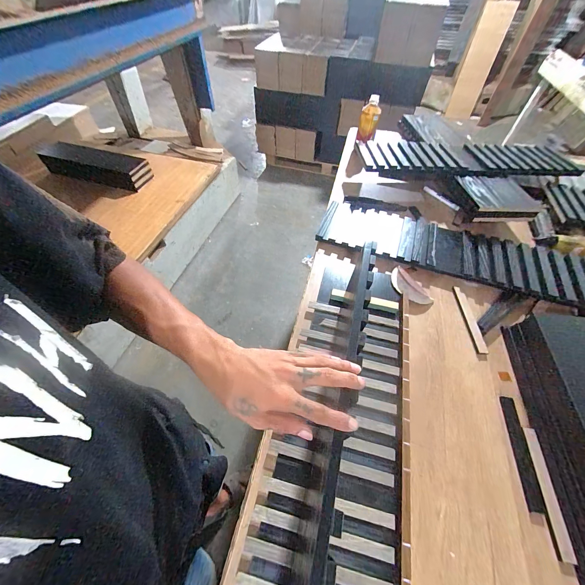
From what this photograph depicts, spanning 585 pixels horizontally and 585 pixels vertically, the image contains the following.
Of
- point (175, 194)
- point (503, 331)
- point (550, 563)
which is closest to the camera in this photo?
point (550, 563)

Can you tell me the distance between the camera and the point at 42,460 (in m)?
0.175

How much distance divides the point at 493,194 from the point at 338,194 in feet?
1.459

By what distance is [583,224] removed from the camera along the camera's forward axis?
0.789 meters

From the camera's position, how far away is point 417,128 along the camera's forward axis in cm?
110.7

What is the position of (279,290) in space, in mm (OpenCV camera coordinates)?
(-85, -15, 1829)

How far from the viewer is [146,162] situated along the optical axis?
1.821m

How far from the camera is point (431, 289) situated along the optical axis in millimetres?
684

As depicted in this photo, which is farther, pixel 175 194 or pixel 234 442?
pixel 175 194

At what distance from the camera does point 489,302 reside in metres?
0.660

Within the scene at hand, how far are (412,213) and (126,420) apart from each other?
0.868m

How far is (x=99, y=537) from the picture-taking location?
214mm

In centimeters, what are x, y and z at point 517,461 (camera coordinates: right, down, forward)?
(38.7, 29.1, 47.0)

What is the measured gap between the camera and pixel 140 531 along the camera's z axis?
0.254 metres

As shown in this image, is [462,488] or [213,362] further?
[462,488]

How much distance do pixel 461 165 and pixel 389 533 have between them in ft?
3.208

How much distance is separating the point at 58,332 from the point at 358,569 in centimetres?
46.9

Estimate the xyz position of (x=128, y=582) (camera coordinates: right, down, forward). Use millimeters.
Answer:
(-151, 268, 252)

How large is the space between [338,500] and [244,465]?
938 millimetres

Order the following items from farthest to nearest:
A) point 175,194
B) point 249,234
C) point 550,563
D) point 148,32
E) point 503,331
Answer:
1. point 249,234
2. point 175,194
3. point 148,32
4. point 503,331
5. point 550,563

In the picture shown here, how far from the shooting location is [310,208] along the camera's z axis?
7.550ft

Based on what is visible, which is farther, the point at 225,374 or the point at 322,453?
the point at 322,453

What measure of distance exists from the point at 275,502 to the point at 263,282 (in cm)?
151.6
